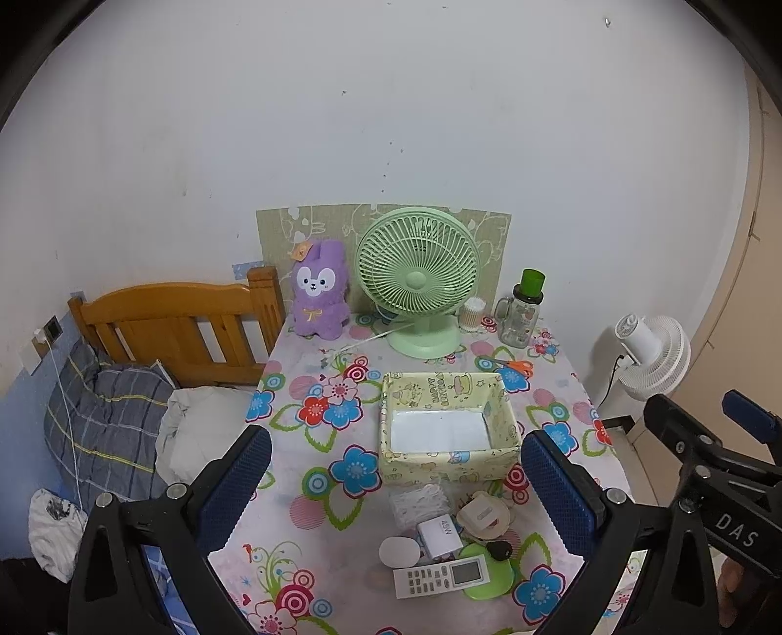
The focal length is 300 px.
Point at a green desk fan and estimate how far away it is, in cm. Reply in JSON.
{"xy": [416, 259], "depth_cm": 46.4}
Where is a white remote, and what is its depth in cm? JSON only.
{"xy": [468, 572], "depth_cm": 29.3}
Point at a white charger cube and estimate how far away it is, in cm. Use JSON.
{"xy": [441, 539], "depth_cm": 33.7}
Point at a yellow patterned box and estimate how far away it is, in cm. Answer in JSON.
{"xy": [446, 426], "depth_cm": 50.3}
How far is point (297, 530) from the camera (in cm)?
35.7
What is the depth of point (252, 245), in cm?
65.0
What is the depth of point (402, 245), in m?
0.459
